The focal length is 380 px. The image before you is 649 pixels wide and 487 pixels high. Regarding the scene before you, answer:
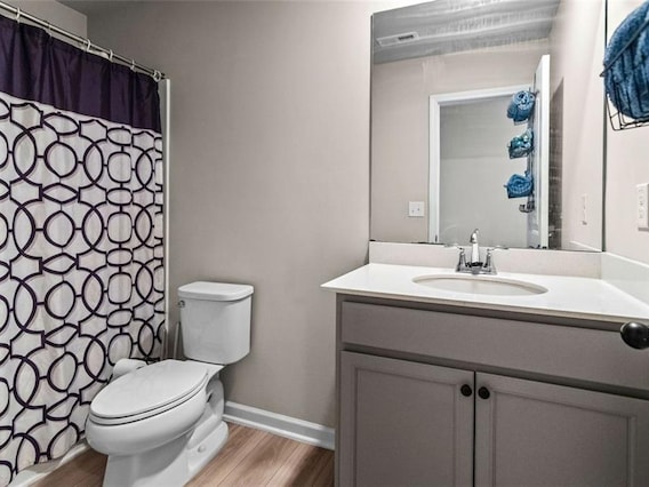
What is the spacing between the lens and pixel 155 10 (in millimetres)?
2195

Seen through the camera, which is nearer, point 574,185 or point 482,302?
point 482,302

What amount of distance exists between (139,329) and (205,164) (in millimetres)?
964

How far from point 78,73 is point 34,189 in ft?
1.92

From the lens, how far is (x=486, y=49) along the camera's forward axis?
5.12ft

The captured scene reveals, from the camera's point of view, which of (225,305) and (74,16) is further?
(74,16)

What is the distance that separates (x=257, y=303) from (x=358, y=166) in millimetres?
878

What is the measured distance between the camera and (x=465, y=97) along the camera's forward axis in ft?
5.27

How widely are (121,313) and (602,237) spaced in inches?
84.9

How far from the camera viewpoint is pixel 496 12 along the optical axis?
60.8 inches

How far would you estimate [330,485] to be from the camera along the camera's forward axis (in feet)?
5.30

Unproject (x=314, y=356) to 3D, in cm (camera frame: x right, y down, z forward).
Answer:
(-5, 56, 190)

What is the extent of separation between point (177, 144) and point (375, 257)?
1.31 m

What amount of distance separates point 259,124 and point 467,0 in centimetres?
108

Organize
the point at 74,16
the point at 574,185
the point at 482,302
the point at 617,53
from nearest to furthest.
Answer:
the point at 617,53 < the point at 482,302 < the point at 574,185 < the point at 74,16

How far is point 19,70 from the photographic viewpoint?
1.51m

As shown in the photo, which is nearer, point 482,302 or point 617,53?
point 617,53

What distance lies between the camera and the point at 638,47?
60cm

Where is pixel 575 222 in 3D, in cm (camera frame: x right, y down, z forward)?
(95, -8, 145)

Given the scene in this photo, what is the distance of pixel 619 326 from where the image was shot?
0.96 m

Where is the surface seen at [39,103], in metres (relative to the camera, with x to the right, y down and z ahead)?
(-1.16, -0.57, 1.57)

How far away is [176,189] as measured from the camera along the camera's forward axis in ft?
7.22

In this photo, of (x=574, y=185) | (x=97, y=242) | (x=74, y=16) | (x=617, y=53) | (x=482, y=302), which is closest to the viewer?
(x=617, y=53)
